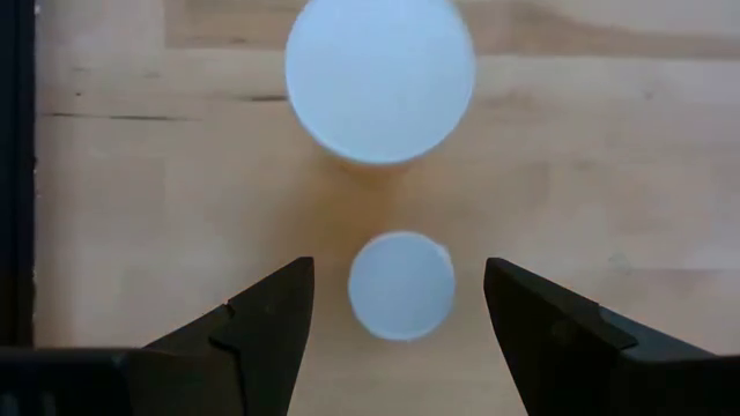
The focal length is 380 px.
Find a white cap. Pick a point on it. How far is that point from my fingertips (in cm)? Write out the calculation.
Where the fingertips would meet: at (407, 276), depth ≈ 11.0 cm
White cap: at (382, 56), depth ≈ 8.6 cm
Ahead = object depth − fingertip depth = 8.6 − 11.0 = -2.4 cm
Right of the fingertips ≈ -0.8 cm
Down from the fingertips ≈ -5.5 cm
Distance = √(ahead² + right² + down²) = √((-2.4)² + (-0.8)² + (-5.5)²) = 6.1 cm
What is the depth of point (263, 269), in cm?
15.3
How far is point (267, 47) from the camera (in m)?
0.15
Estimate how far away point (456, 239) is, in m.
0.15
